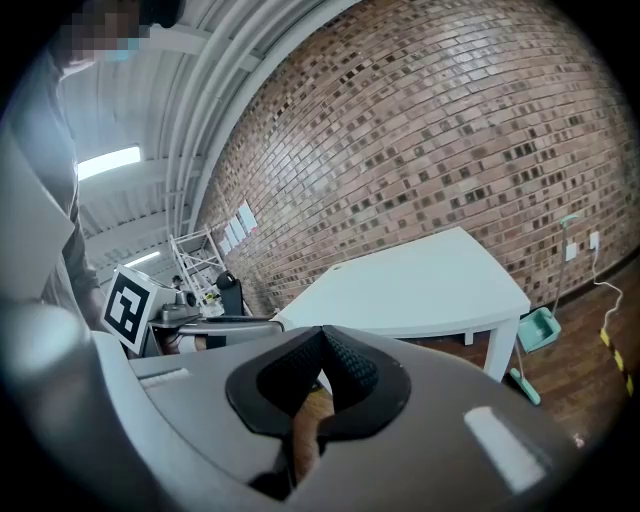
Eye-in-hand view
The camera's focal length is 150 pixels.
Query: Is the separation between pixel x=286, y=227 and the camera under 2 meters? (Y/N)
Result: Y.
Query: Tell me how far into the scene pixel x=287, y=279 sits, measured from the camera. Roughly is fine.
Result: About 1.4 meters.
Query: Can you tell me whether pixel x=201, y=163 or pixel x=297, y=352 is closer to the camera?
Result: I'd say pixel x=297, y=352.
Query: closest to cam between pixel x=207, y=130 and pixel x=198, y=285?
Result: That would be pixel x=207, y=130.
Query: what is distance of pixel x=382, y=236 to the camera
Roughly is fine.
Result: I'd estimate 0.8 meters.
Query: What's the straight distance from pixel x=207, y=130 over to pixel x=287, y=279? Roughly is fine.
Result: It comes to 2.0 meters.
